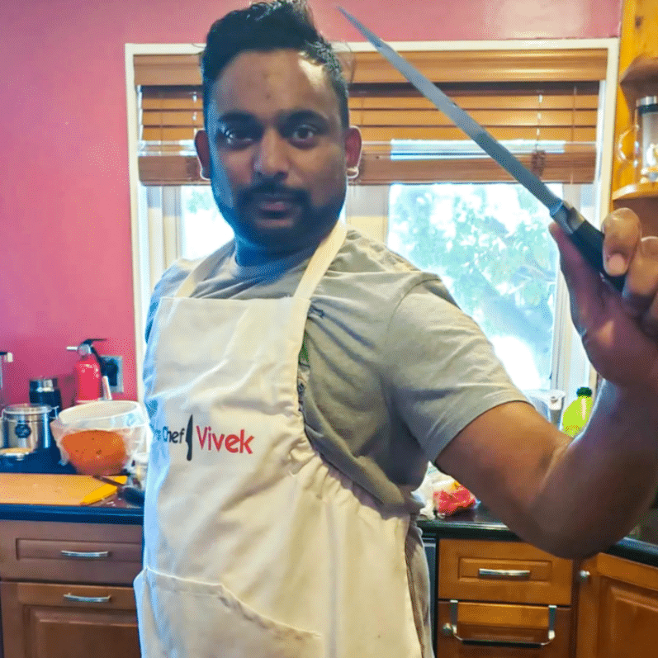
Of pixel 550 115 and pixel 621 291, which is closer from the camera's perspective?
pixel 621 291

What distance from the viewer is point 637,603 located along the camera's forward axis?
1.32 metres

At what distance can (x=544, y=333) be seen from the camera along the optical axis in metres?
2.02

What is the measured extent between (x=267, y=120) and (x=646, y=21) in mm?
1487

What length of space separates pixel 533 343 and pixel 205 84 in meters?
1.49

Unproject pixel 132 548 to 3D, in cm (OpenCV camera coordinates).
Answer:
(-48, 53, 151)

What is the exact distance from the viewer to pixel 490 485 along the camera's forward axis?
554mm

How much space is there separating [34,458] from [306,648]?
4.76 feet

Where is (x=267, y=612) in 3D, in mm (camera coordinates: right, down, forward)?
(-71, 328, 712)

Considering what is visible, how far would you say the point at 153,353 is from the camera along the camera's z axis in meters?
0.88

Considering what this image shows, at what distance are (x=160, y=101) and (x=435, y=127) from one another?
0.85 m

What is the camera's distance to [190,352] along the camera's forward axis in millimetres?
820

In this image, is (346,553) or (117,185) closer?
(346,553)

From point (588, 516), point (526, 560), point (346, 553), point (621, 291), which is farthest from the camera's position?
point (526, 560)

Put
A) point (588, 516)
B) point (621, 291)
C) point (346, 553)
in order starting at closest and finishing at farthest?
point (621, 291) → point (588, 516) → point (346, 553)

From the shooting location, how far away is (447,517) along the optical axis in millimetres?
1446

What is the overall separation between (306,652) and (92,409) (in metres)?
1.33

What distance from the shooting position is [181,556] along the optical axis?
0.76m

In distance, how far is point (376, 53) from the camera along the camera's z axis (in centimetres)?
189

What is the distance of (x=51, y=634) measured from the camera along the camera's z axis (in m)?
1.54

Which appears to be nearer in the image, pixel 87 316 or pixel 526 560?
pixel 526 560

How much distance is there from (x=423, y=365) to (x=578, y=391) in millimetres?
1299

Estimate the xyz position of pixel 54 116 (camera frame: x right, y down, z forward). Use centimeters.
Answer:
(-87, -67, 205)
